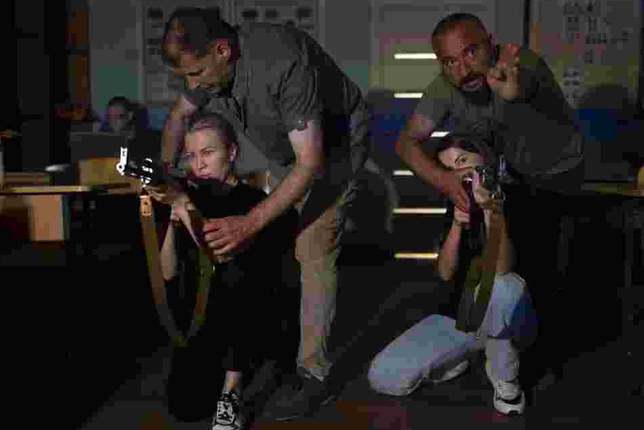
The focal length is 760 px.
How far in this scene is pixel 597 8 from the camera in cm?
554

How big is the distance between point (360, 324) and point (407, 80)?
2.68 metres

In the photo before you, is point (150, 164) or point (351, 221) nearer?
point (150, 164)

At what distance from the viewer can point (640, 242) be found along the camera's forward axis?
2.83 meters

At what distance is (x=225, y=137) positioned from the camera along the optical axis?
2.16 metres

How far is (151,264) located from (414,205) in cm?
379

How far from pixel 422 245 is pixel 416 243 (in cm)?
5

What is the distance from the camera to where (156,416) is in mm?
2198

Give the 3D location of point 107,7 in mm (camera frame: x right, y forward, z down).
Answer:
(-1622, 5738, -1568)

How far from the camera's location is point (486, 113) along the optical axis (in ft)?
8.27

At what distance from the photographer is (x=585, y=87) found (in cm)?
559

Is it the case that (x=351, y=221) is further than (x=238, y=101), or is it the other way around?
(x=351, y=221)

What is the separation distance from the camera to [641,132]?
18.1 ft

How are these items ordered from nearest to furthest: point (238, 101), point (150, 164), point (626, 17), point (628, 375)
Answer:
point (150, 164)
point (238, 101)
point (628, 375)
point (626, 17)

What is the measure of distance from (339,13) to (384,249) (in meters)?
1.80

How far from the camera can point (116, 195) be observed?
3548mm

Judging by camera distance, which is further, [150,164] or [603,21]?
[603,21]

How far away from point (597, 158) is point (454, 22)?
3571 mm

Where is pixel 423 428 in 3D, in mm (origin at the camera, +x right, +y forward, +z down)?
(282, 2094, 593)

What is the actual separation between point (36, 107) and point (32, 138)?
23cm

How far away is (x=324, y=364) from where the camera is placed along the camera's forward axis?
2.27 metres

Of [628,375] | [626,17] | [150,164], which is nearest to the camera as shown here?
[150,164]

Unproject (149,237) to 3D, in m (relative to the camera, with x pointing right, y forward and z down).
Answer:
(-0.45, 1.95, 0.06)
